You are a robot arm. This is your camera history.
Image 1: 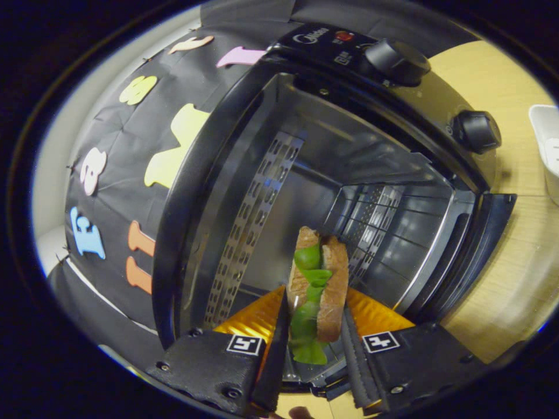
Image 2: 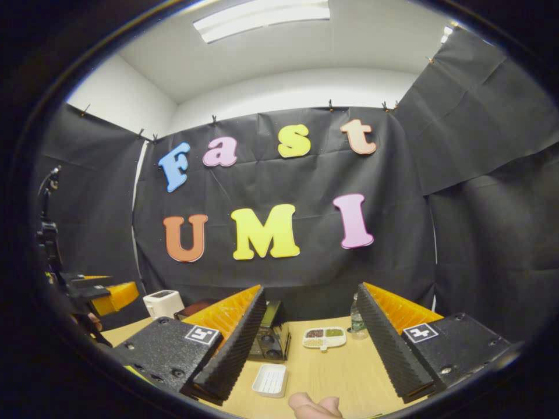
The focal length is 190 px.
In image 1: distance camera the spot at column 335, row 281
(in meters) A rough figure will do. 0.10
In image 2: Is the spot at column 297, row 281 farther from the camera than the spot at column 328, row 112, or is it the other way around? spot at column 328, row 112
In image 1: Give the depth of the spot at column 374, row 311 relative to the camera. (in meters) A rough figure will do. 0.08
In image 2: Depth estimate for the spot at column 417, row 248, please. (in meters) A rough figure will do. 0.81
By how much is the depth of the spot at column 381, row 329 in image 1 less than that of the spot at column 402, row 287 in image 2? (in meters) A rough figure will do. 0.71
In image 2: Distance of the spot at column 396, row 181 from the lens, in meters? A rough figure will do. 0.92
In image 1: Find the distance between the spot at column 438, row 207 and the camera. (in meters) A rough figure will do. 0.12
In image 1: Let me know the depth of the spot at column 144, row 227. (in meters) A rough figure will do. 0.56
